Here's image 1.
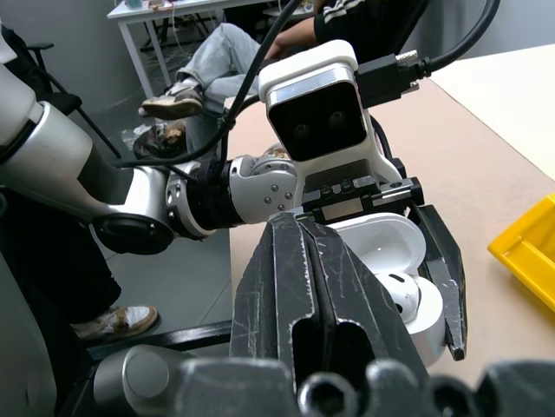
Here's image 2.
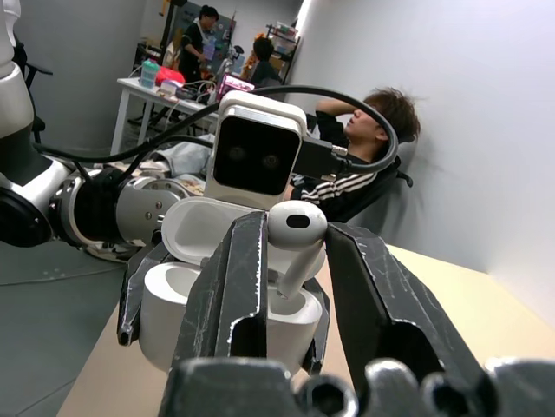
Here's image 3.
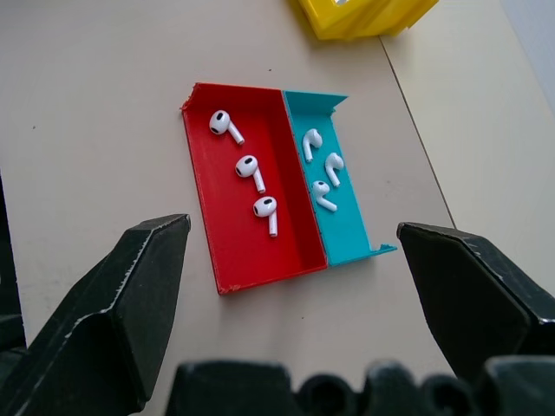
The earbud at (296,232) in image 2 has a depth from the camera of ten centimetres.
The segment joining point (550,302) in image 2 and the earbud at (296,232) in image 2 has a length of eighty-three centimetres.
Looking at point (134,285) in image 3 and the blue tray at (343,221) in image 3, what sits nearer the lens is point (134,285) in image 3.
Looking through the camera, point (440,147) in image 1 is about forty-six centimetres away.
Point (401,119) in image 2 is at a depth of one hundred fourteen centimetres.
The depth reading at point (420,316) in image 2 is six centimetres.
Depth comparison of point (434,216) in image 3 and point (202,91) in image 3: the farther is point (434,216) in image 3.
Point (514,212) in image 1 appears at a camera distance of thirty-six centimetres.
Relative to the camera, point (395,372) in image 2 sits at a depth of five centimetres.
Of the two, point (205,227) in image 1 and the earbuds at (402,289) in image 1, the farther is point (205,227) in image 1.
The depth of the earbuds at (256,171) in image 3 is twenty-six centimetres.
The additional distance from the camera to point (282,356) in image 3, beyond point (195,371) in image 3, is eighteen centimetres.
